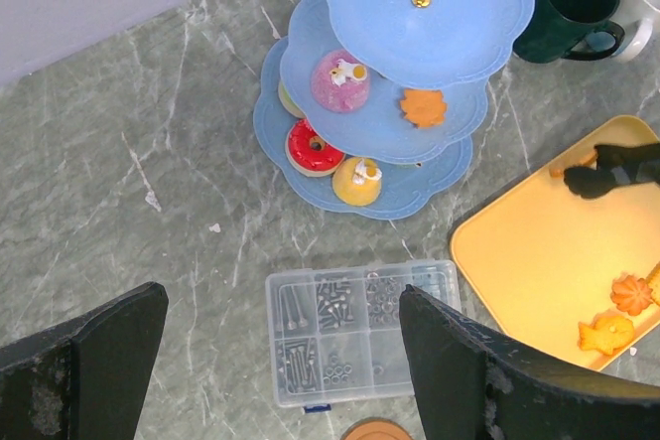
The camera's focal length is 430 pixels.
Which way, right or left in the image, would the dark-green mug be shoved if the pink cake were pushed straight into it? Answer: right
Imagine a barrier running down the right edge of the frame. Which would be nearer to it sideways, the dark-green mug or the red doughnut? Answer: the dark-green mug
